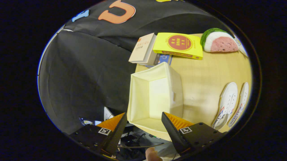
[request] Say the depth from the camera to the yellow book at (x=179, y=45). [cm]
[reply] The depth is 29.3cm.
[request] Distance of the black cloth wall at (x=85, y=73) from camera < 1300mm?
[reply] yep
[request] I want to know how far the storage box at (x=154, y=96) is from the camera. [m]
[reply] Around 0.398m.
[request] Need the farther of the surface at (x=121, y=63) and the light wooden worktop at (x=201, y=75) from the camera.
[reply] The surface at (x=121, y=63).
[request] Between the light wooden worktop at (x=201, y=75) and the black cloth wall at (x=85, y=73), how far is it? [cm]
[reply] Approximately 97.5cm.
